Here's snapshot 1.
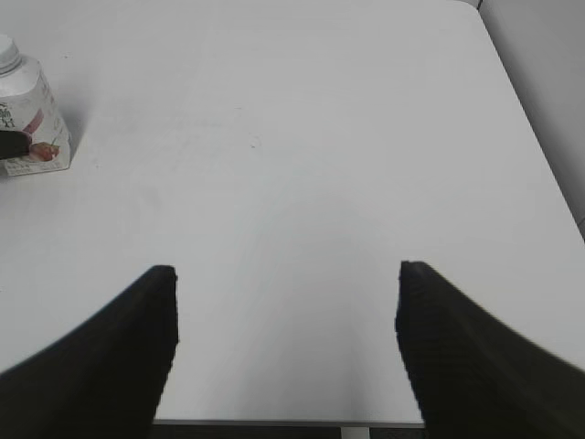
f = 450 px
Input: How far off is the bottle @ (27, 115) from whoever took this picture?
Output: Around 406 mm.
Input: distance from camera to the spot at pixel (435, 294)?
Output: Around 98 mm.
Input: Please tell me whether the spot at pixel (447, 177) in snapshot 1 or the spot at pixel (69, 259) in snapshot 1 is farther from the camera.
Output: The spot at pixel (447, 177) in snapshot 1.
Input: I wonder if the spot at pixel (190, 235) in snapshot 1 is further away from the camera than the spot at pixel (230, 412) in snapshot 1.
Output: Yes.
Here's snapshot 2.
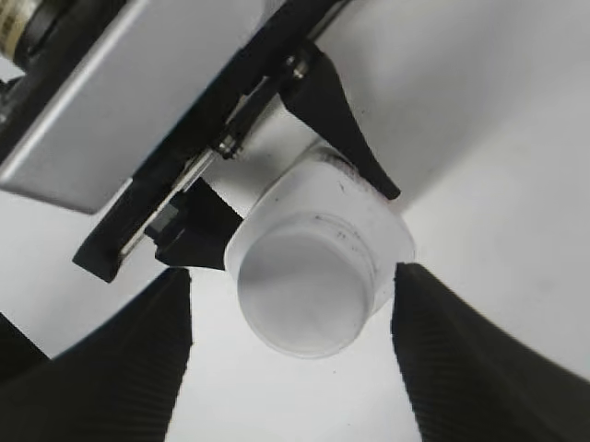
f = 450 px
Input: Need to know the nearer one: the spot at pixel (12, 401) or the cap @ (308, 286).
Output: The spot at pixel (12, 401).
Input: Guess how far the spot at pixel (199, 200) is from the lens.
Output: Around 199 mm.
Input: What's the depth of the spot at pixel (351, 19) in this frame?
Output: Around 233 mm.
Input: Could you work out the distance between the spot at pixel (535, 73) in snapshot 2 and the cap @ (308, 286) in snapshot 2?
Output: Around 172 mm.
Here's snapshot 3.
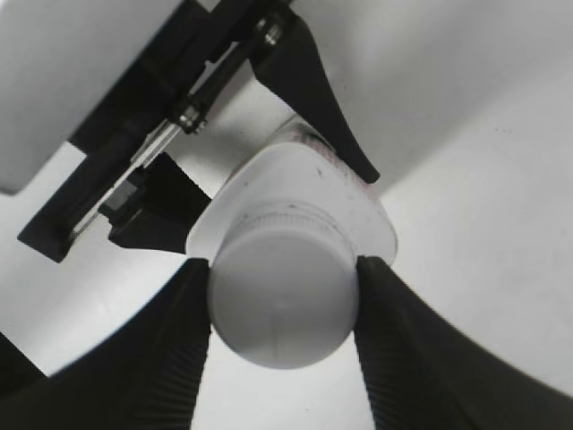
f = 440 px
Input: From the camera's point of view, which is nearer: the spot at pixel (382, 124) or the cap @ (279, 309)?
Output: The cap @ (279, 309).
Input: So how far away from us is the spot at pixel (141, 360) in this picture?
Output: Around 73 mm.
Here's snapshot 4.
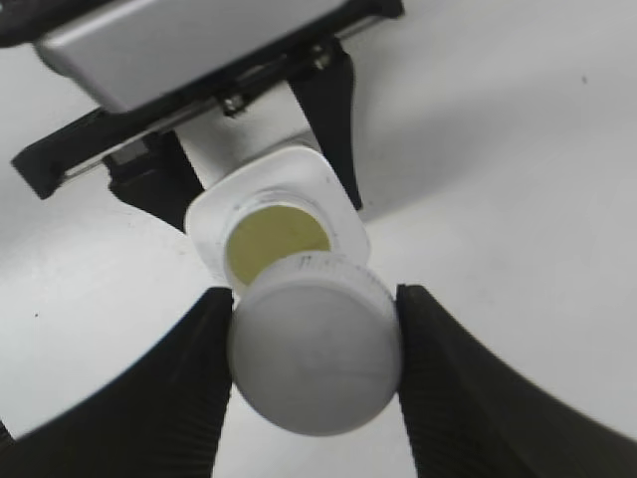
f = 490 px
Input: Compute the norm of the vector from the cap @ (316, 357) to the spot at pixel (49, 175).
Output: Around 143 mm.
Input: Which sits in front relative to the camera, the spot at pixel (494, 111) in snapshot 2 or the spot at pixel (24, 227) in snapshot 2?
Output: The spot at pixel (494, 111) in snapshot 2.
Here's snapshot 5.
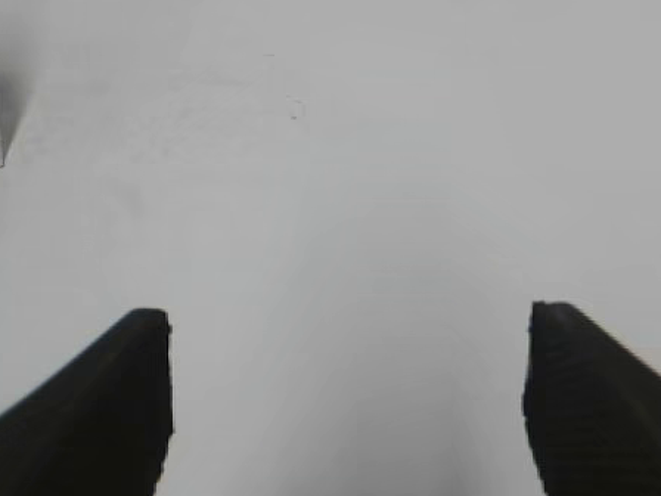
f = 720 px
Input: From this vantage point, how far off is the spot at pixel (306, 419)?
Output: Around 368 mm.
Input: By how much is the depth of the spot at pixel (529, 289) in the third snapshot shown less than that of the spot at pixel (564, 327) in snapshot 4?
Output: 50 mm.
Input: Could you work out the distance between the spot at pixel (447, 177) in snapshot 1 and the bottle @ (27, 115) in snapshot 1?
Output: Around 412 mm.
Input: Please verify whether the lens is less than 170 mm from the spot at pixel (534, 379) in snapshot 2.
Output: Yes.
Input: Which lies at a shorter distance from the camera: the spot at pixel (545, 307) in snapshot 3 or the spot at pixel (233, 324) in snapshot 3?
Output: The spot at pixel (233, 324) in snapshot 3.
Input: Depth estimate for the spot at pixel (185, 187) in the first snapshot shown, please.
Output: Around 456 mm.
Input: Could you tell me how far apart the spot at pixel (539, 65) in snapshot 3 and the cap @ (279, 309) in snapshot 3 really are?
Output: Around 174 mm.
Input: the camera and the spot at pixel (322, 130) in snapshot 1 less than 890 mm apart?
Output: Yes.
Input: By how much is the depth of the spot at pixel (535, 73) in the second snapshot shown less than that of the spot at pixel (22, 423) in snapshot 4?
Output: 72 mm.
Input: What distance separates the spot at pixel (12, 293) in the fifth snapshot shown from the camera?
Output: Around 411 mm.
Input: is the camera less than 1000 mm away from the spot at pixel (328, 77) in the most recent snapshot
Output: Yes.
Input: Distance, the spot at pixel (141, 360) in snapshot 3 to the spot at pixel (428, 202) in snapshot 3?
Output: Around 182 mm.
